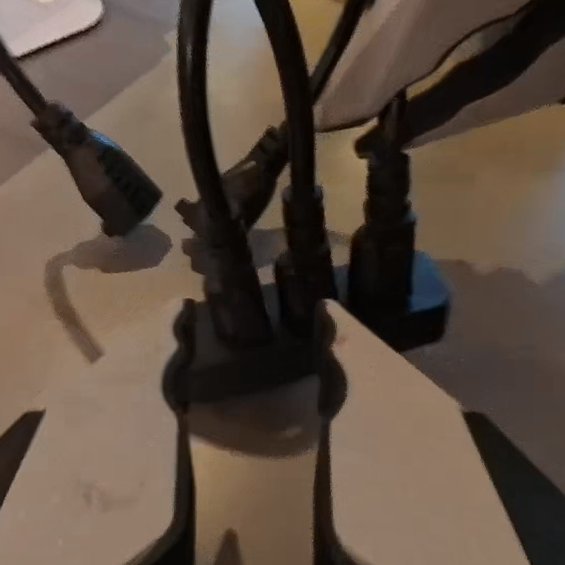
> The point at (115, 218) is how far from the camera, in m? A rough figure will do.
0.25
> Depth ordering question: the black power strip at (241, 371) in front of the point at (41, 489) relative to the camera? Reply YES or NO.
NO
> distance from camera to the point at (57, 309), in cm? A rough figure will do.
26
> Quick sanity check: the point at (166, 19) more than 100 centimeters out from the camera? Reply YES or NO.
NO
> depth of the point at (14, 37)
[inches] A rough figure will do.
15
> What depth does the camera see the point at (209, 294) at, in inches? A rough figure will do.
8
